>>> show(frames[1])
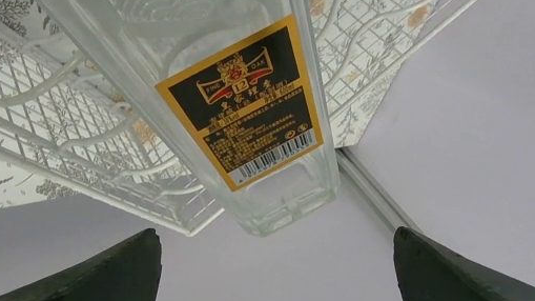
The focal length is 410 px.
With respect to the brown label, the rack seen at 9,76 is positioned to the left in the frame.
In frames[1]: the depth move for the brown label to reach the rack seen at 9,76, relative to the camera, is farther
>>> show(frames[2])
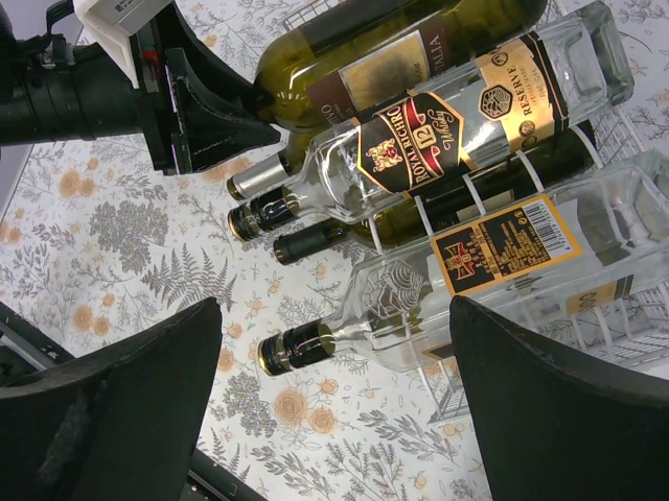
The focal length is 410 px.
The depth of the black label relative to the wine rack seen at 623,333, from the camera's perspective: closer.
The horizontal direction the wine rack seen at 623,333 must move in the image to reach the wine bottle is left.
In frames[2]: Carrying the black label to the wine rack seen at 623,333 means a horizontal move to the right in the frame.
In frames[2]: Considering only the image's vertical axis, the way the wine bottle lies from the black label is up.
